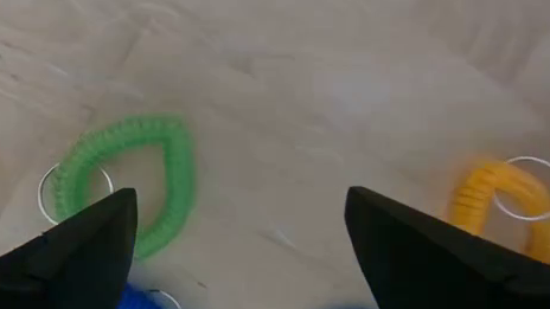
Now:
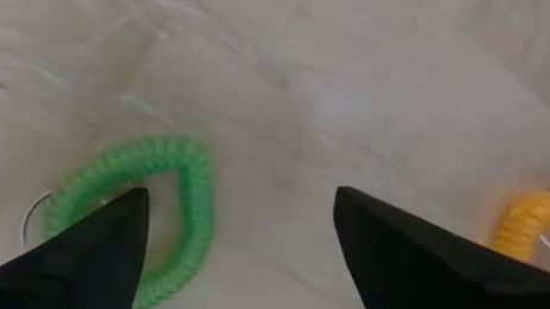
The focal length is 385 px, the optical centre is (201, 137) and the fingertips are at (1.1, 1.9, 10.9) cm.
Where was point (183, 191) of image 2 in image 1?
[167, 160]
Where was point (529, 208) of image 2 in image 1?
[482, 176]
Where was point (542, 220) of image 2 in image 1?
[493, 186]
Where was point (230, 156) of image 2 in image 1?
[206, 131]
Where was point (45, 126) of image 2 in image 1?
[52, 108]
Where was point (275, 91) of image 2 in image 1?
[242, 77]
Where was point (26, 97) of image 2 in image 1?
[36, 86]
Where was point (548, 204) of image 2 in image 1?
[499, 172]
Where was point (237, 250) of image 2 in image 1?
[215, 212]
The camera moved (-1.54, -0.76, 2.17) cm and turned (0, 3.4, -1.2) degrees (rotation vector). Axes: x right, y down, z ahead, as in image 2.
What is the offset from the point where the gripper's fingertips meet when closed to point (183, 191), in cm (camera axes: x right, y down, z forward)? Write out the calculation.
Same point in image 1: (167, 160)
Lens distortion: small
Without the rotation = (167, 160) rotated by (0, -3.4, 1.2) degrees = (143, 159)
Disparity in x = 143 - 183 = -40 px
Pixels from centre = 143 - 201 = -58 px
Depth = (focal length * move right - pixels from centre * move ahead) / disparity = (385 * (-1.54) - (-58) * 2.17) / (-40) = (-592.9 - (-125.86)) / (-40) = -467.04 / (-40) = 11.7 cm
Right of the camera = (x - centre x) * depth / focal length = (183 - 201) * 11.7 / 385 = -0.5 cm
Down from the camera = (y - centre y) * depth / focal length = (191 - 137) * 11.7 / 385 = 1.6 cm
From the fingertips = (right, down, depth) - fingertips = (-0.5, 1.6, 11.7) - (1.1, 1.9, 10.9) = (-1.6, -0.3, 0.8) cm
Between the fingers? maybe
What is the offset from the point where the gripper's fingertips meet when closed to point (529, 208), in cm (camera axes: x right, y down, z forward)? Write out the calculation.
Same point in image 1: (482, 176)
Lens distortion: small
Without the rotation = (482, 176) rotated by (0, -3.4, 1.2) degrees = (448, 180)
Disparity in x = 448 - 529 = -81 px
Pixels from centre = 448 - 201 = 247 px
Depth = (focal length * move right - pixels from centre * move ahead) / disparity = (385 * (-1.54) - 247 * 2.17) / (-81) = (-592.9 - 535.99) / (-81) = -1128.89 / (-81) = 13.9 cm
Right of the camera: about 12.0 cm
Down from the camera: about 2.6 cm
From the fingertips = (right, down, depth) - fingertips = (12.0, 2.6, 13.9) - (1.1, 1.9, 10.9) = (10.9, 0.7, 3.0) cm
Between the fingers? no
